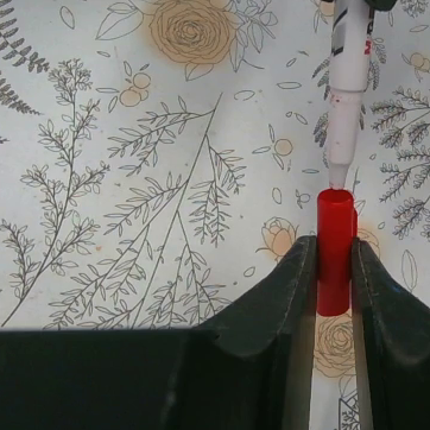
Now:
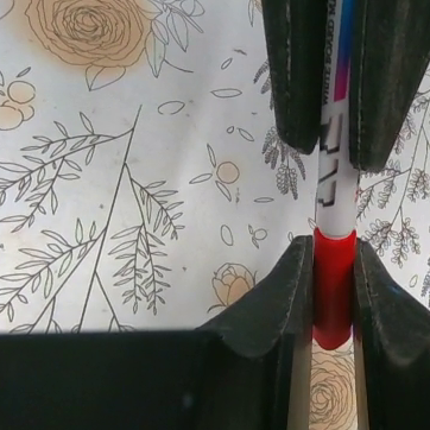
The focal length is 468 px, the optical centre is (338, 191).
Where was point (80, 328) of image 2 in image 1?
[162, 250]
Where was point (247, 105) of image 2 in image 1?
[305, 95]
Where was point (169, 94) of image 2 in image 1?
[243, 85]
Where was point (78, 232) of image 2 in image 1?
[169, 181]
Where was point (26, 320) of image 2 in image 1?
[129, 236]
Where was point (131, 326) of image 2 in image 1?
[199, 253]
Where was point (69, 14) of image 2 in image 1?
[178, 26]
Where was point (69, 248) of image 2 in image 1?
[161, 192]
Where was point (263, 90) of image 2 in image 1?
[319, 84]
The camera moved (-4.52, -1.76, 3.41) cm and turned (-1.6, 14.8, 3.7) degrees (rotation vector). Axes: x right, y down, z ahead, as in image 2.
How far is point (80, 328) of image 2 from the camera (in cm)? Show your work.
Same point in image 1: (162, 250)
Lens distortion: small
Without the rotation = (162, 250) rotated by (1.6, -14.8, -3.7) degrees = (11, 261)
Shift in x = 11 - 80 = -69 px
Pixels from centre = 11 - 338 = -327 px
Depth = (focal length × move right - pixels from centre × move ahead) / shift = (468 × (-4.52) - (-327) × 3.41) / (-69) = (-2115.36 - (-1115.07)) / (-69) = -1000.29 / (-69) = 14.5 cm
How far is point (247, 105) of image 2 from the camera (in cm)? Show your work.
Same point in image 1: (305, 95)
Lens distortion: small
Without the rotation = (305, 95) rotated by (1.6, -14.8, -3.7) degrees = (171, 82)
Shift in x = 171 - 247 = -76 px
Pixels from centre = 171 - 338 = -167 px
Depth = (focal length × move right - pixels from centre × move ahead) / shift = (468 × (-4.52) - (-167) × 3.41) / (-76) = (-2115.36 - (-569.47)) / (-76) = -1545.89 / (-76) = 20.3 cm
